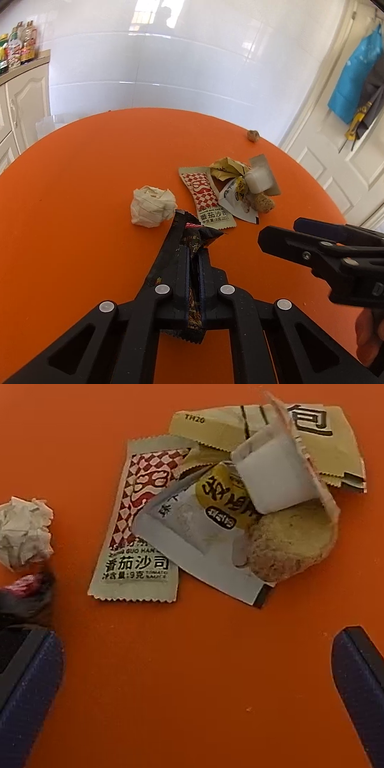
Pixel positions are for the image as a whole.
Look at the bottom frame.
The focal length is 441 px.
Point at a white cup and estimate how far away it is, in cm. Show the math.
Location: (275, 473)
Edge pixels: (245, 486), (306, 455)
Span in the image = √((306 - 245)² + (486 - 455)²) = 68 px
Actual span ≈ 2.1 cm
Depth = focal length × actual span / span in the image = 441 × 2.1 / 68 = 13.6 cm
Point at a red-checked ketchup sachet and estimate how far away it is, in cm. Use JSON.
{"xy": [136, 568], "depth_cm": 16.0}
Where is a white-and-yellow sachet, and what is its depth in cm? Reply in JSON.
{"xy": [204, 525], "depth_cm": 15.2}
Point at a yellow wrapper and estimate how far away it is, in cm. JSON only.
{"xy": [318, 437], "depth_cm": 15.0}
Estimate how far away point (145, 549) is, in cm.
16.3
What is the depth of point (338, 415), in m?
0.163
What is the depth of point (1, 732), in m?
0.069
